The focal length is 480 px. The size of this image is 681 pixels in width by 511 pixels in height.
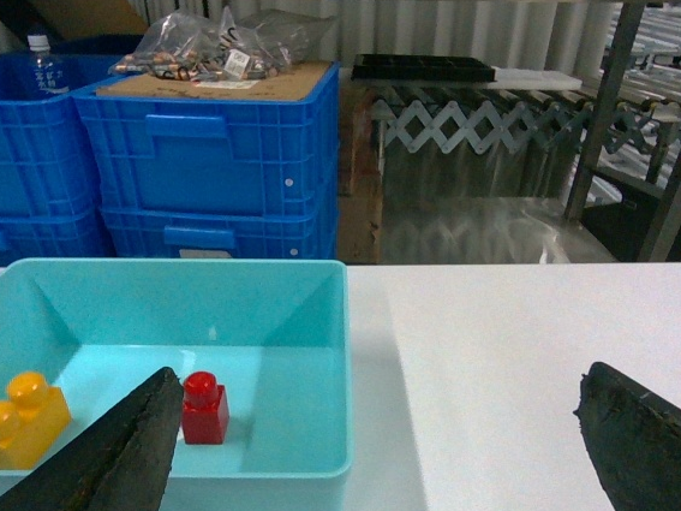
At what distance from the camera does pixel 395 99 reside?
1507 millimetres

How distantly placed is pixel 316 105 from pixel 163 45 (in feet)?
1.050

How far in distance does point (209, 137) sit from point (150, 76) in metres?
0.258

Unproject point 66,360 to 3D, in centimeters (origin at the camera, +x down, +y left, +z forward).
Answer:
(10.2, 26.8, 46.4)

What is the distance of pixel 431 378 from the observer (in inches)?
18.17

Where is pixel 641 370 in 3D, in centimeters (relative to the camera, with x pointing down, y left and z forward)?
(11.7, -30.4, 48.5)

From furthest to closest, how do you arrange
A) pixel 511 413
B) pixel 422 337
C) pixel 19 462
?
pixel 422 337, pixel 511 413, pixel 19 462

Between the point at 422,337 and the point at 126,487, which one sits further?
the point at 422,337

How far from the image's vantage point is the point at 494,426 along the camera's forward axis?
1.349 feet

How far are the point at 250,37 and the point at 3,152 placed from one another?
0.415 m

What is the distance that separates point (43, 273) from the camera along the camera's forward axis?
44.9 cm

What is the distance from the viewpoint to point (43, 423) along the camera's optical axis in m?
0.362

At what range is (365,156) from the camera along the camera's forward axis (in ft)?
3.914

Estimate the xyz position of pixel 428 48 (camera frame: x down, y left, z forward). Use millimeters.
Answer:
(-839, -355, 1986)

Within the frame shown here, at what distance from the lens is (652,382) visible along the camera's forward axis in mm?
469

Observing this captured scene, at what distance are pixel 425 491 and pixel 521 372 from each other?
0.177m

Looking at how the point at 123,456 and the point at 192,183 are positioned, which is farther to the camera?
the point at 192,183

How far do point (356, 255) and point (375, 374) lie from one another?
70.8 cm

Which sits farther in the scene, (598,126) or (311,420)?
(598,126)

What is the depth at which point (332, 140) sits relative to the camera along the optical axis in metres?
0.868

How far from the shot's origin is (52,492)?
6.5 centimetres

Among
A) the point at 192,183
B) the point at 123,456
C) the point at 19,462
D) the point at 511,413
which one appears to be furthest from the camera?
the point at 192,183

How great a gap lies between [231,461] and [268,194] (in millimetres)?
378
